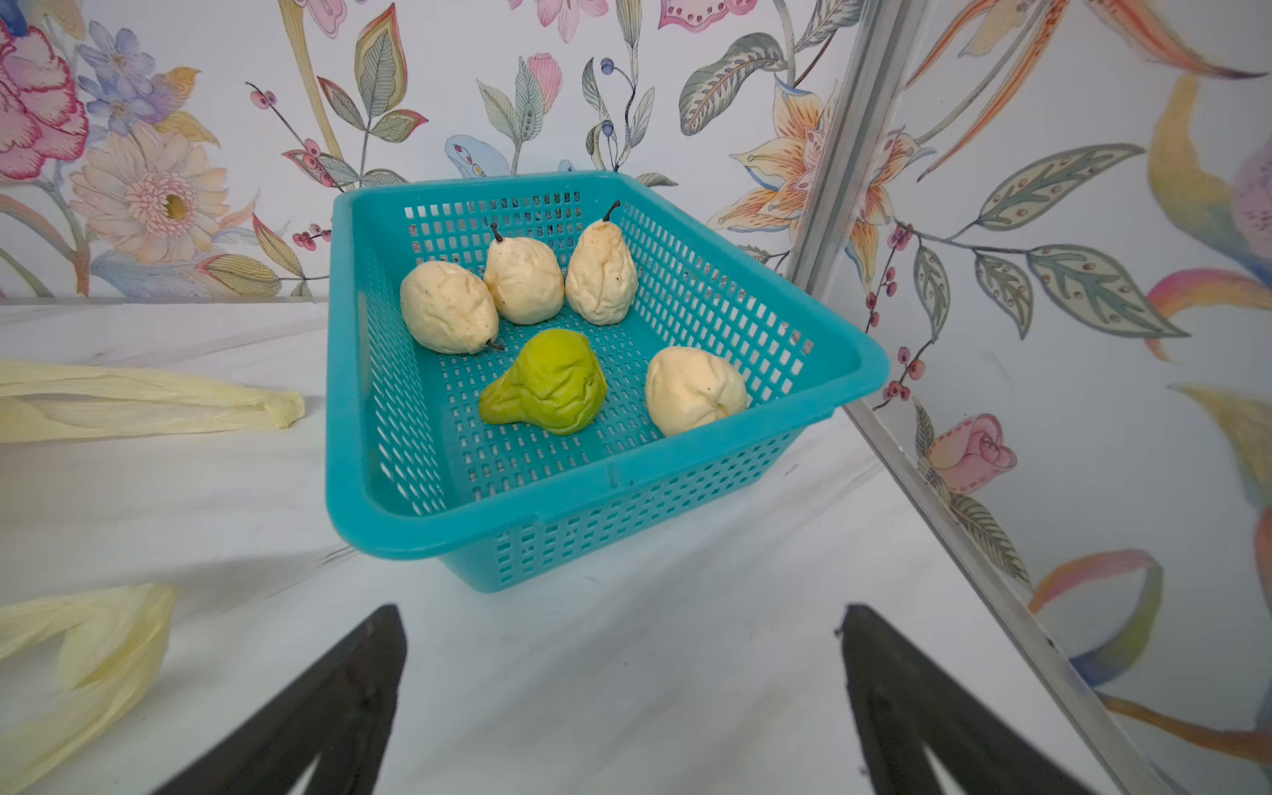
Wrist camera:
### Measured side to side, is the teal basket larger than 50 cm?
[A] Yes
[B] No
[B] No

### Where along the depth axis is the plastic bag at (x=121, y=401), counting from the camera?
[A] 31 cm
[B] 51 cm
[A] 31 cm

